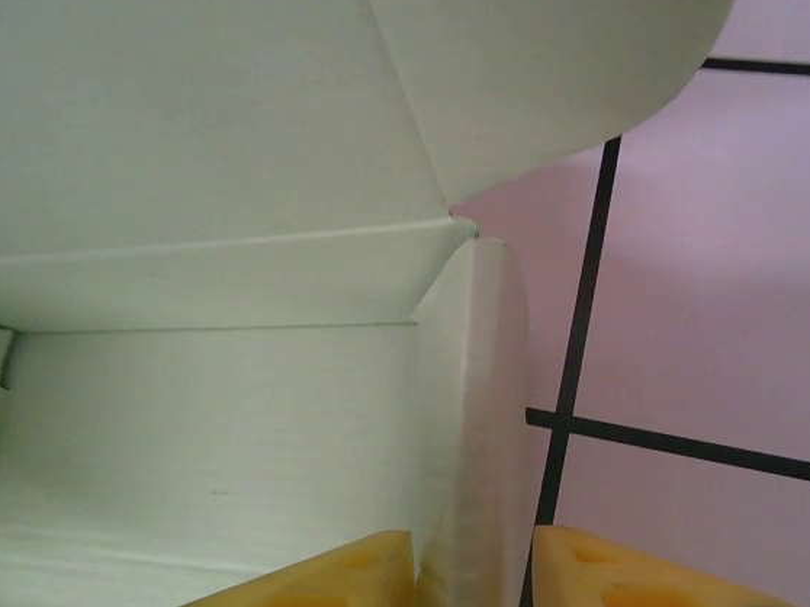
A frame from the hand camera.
(1) gripper has to go left to reach the box at column 264, row 369?
a) Yes b) No
Solution: a) Yes
(2) What's the approach-axis offset to the box at column 264, row 369 from the fingertips?
a) 3.7 inches b) 2.5 inches
Solution: b) 2.5 inches
